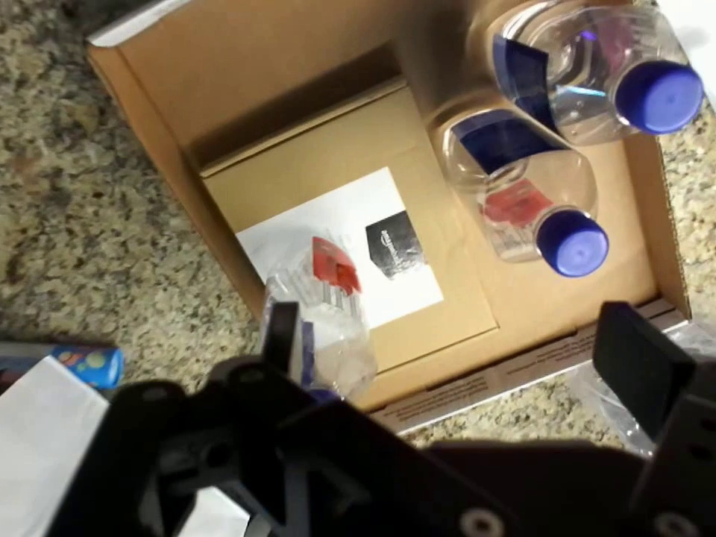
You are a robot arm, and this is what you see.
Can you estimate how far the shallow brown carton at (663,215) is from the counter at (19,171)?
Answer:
Straight line: 49.9 cm.
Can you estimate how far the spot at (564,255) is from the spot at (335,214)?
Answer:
Straight line: 19.2 cm.
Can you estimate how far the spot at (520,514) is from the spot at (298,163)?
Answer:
Straight line: 34.1 cm.
